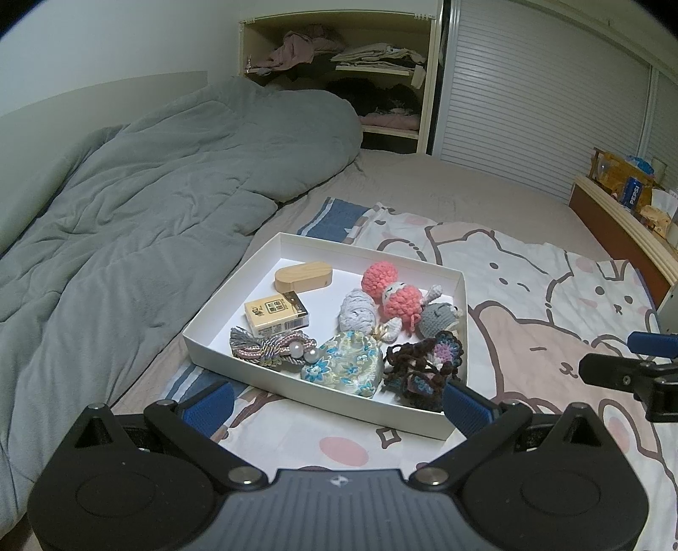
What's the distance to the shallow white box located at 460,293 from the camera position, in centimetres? Roughly 45.4 cm.
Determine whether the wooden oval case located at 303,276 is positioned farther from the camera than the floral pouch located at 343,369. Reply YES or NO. YES
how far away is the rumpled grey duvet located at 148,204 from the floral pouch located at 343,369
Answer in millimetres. approx 468 mm
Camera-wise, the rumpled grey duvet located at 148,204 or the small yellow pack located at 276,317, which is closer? The closer one is the small yellow pack.
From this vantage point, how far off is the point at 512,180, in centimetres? It's about 107.5 cm away.
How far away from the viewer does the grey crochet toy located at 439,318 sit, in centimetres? Roughly 38.5 cm.
